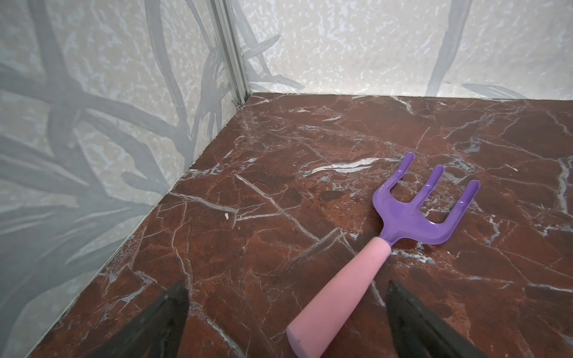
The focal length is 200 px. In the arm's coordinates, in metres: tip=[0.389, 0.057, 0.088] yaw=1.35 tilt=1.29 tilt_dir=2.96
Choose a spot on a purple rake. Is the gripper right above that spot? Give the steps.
Purple rake: pixel (415, 211)
Spot straight below the gripper: (293, 327)
Offset right in the image ≈ 0.122 m
Offset up in the image ≈ 0.088 m
Image right, in the arm's axes = (cos(yaw), sin(yaw)) = (cos(1.35), sin(1.35)) = (0.219, 0.976)
Image up, in the arm's axes = (-sin(yaw), cos(yaw)) = (-0.976, 0.219)
Move = offset right × image right + offset up × image up = 0.122 × (0.219, 0.976) + 0.088 × (-0.976, 0.219) = (-0.059, 0.138) m
New position = tip + move = (0.389, 0.057) + (-0.059, 0.138) = (0.330, 0.195) m
Distance to move = √((-0.059)² + 0.138²) = 0.150 m
Lined up (within 0.02 m)? 0.150 ≥ 0.02, so no
